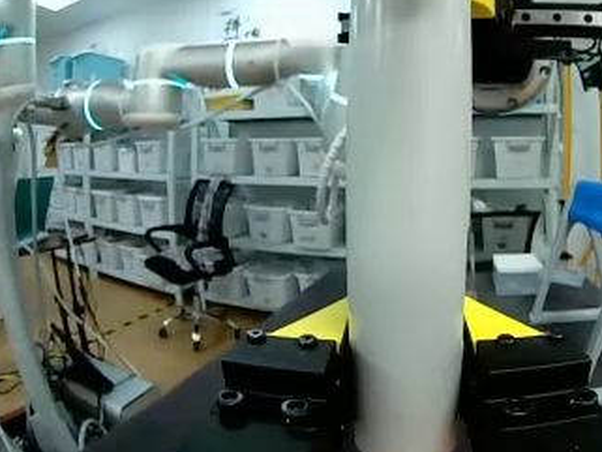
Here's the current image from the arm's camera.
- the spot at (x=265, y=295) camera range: 2.56 m
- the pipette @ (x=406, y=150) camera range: 0.09 m
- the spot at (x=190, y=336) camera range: 2.37 m
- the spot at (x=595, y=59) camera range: 1.59 m
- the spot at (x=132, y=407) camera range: 1.11 m
